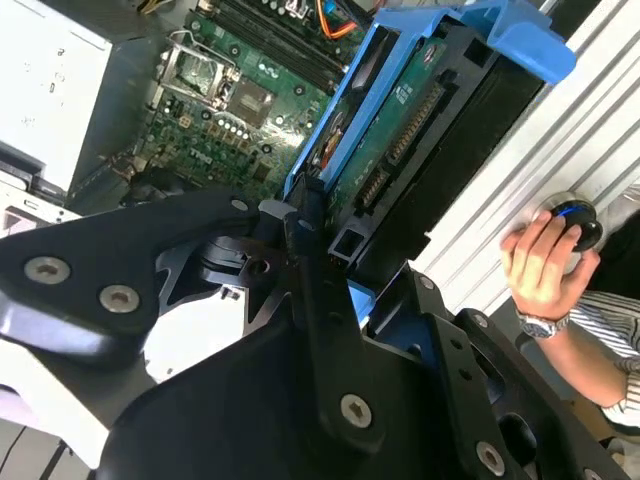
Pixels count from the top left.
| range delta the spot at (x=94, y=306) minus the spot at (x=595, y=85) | -36.6 cm |
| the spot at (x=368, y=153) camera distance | 13.2 cm |
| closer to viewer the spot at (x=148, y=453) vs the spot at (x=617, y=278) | the spot at (x=148, y=453) |
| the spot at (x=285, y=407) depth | 6.9 cm |
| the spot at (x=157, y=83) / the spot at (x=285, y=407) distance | 41.5 cm |
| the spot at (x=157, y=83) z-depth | 40.3 cm |
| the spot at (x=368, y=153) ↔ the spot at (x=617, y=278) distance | 83.7 cm |
